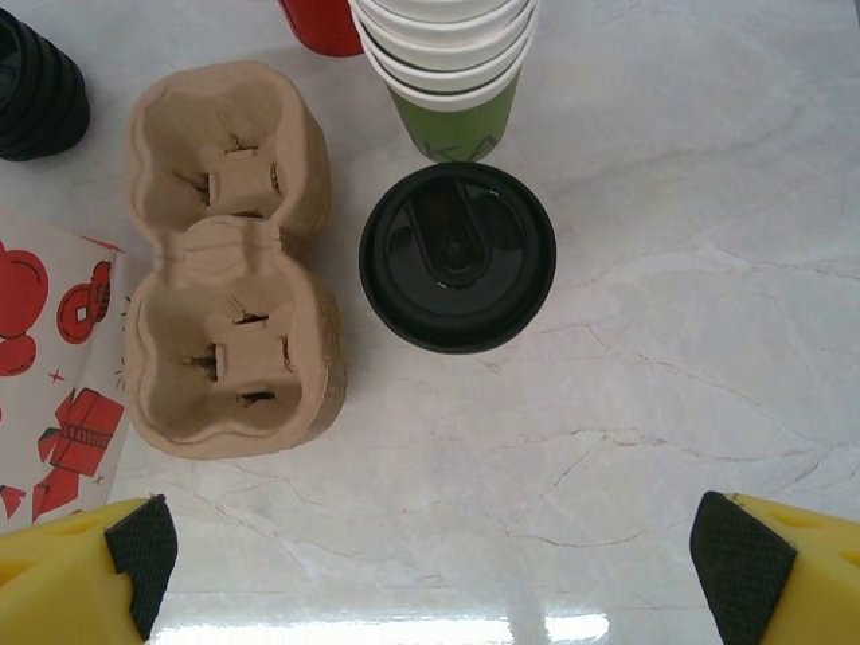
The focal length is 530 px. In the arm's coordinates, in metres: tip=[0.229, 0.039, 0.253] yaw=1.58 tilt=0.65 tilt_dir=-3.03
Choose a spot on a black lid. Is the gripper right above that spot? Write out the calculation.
Black lid: at (458, 242)
Going straight down, the gripper lands at: (459, 452)
Gap right in the image ~ 0.004 m
Gap up in the image ~ 0.095 m
Image right, in the arm's axes = (cos(yaw), sin(yaw)) = (cos(1.58), sin(1.58)) = (-0.009, 1.000)
Image up, in the arm's axes = (-sin(yaw), cos(yaw)) = (-1.000, -0.009)
Move = gap right * image right + gap up * image up = 0.004 * (-0.009, 1.000) + 0.095 * (-1.000, -0.009) = (-0.095, 0.003) m
Target = tip + move = (0.229, 0.039) + (-0.095, 0.003) = (0.134, 0.042) m
Distance to move = sqrt((-0.095)**2 + 0.003**2) = 0.095 m
Lined up (within 0.02 m)? 0.095 >= 0.02, so no
